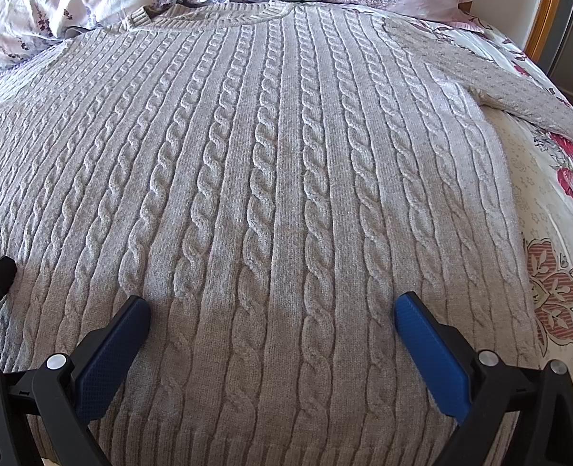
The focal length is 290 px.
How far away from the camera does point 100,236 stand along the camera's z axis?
0.108 meters

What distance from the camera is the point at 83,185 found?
12.1 centimetres

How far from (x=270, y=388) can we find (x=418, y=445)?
58 mm

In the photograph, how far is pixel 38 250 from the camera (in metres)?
0.101

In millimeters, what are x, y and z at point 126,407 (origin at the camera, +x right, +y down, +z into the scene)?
(-54, 62, 78)

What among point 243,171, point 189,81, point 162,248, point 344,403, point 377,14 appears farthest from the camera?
point 377,14

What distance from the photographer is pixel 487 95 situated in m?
0.189

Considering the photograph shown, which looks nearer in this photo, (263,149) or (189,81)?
(263,149)

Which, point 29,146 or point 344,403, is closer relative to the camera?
point 344,403

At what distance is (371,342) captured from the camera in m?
0.097

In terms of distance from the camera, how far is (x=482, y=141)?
0.148m

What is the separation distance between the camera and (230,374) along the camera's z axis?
3.50 inches

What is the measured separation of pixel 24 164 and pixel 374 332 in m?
0.218

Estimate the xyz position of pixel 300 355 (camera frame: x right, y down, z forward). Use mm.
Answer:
(5, 41, 93)

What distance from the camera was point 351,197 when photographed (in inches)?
4.92

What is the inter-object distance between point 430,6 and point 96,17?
0.474 meters

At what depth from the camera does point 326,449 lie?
3.03 inches

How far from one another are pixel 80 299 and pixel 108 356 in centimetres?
4.1

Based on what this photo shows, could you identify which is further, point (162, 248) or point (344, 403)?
point (162, 248)

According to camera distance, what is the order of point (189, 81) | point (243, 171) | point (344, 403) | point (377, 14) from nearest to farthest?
point (344, 403), point (243, 171), point (189, 81), point (377, 14)

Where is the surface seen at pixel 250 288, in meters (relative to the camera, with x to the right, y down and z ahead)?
(-0.013, 0.020, 0.104)

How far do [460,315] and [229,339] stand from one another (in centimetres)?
8.9
